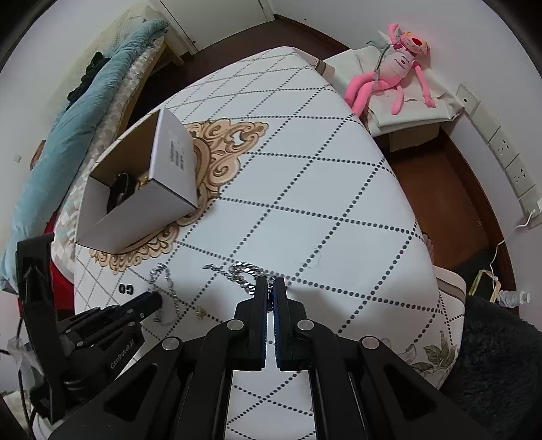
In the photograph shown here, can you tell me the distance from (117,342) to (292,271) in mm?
147

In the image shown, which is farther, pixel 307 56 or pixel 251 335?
pixel 307 56

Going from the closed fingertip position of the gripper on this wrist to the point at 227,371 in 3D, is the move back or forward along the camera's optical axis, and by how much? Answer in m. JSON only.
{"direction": "back", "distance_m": 0.076}

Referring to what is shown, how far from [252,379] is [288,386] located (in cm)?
3.3

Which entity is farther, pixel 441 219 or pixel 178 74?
pixel 178 74

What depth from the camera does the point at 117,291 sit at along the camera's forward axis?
0.231m

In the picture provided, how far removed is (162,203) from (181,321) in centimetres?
12.3

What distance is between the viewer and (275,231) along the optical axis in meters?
0.184

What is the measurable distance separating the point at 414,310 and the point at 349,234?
0.278 feet

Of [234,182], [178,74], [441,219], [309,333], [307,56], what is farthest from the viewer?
[178,74]

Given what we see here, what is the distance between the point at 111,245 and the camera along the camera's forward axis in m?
0.226

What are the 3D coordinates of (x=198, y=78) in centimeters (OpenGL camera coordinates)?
(-53.3, 113.9, -120.0)

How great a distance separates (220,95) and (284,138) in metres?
0.167

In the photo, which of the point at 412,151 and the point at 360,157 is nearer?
the point at 360,157

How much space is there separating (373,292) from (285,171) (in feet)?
0.445

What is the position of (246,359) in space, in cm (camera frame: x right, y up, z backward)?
(-0.8, -4.3, -6.0)

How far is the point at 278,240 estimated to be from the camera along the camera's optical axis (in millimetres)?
181

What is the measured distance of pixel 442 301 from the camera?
0.420 feet

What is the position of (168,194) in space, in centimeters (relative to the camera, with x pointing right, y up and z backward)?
(-9.5, 3.4, -17.9)

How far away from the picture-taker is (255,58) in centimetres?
29.3

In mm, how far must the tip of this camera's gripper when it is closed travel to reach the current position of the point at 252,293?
51

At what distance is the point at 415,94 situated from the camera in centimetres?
43.2

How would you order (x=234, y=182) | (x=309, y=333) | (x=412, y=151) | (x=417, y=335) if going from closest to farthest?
(x=309, y=333), (x=417, y=335), (x=234, y=182), (x=412, y=151)

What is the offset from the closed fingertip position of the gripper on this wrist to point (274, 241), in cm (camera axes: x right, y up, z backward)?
(0.4, 2.7, -5.2)

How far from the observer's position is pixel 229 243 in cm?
19.5

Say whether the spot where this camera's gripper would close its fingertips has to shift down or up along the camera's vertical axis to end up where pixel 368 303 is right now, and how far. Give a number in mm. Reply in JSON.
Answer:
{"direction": "down", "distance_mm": 21}

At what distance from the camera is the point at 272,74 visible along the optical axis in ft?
0.846
